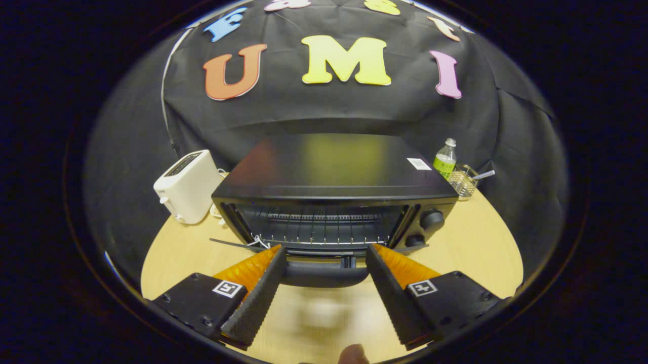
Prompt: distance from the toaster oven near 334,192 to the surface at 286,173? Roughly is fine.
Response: 8 cm

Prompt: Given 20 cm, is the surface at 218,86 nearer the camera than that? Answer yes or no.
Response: no

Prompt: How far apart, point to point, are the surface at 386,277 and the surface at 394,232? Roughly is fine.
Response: 15 cm

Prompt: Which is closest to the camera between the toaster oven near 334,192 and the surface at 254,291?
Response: the surface at 254,291

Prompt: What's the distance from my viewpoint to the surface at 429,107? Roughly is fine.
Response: 53 cm

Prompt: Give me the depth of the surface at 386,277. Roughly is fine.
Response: 9 cm

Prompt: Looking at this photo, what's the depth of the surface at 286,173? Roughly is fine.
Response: 21 cm

